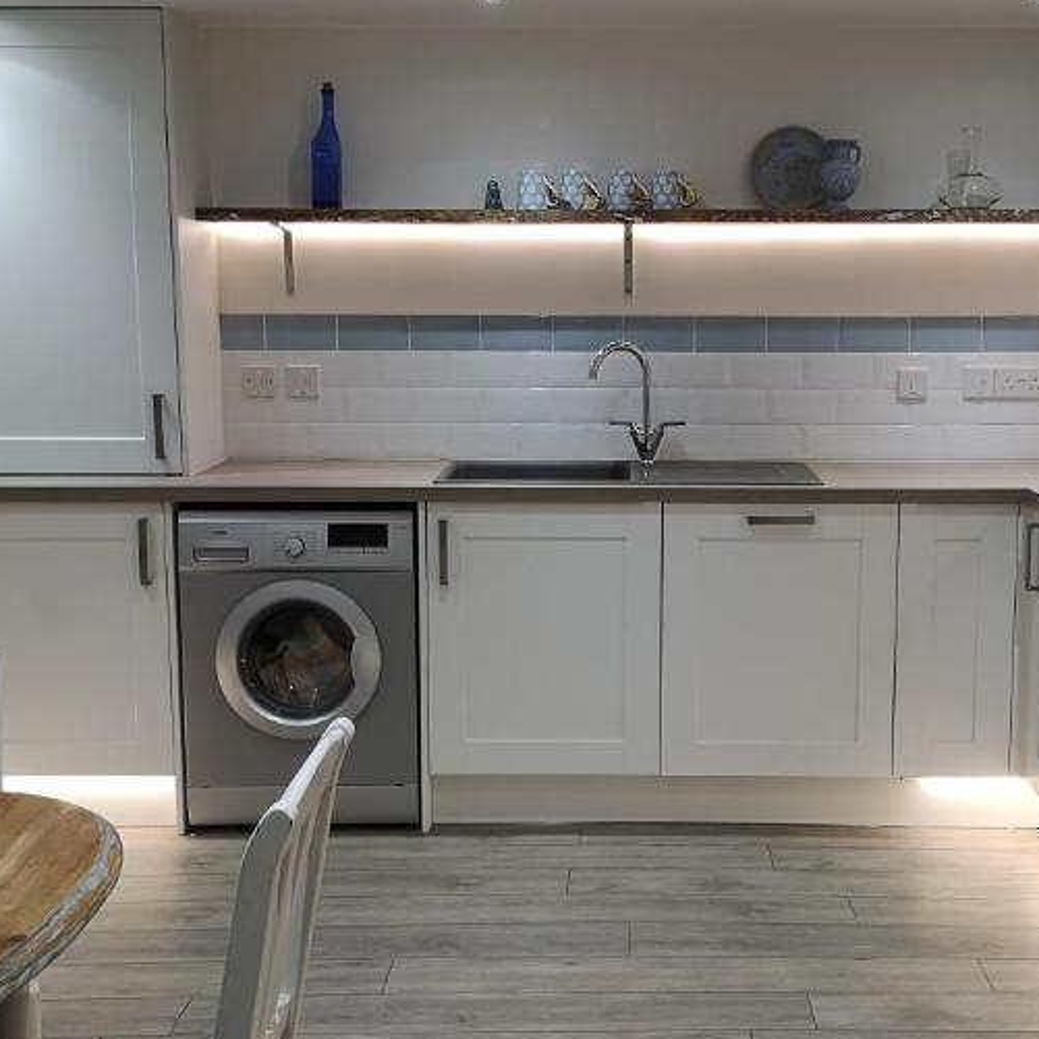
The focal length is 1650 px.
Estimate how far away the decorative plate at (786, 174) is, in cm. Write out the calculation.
Edges: (786, 125), (786, 212)
Real span ≈ 24.5 cm
Span in pixels = 212 − 125 = 87 px
Depth = focal length × real span / span in pixels = 1650 × 24.5 / 87 = 464.7 cm
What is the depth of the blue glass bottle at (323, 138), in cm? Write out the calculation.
Edges: (326, 81), (326, 211)
Real span ≈ 36.3 cm
Span in pixels = 211 − 81 = 130 px
Depth = focal length × real span / span in pixels = 1650 × 36.3 / 130 = 460.7 cm
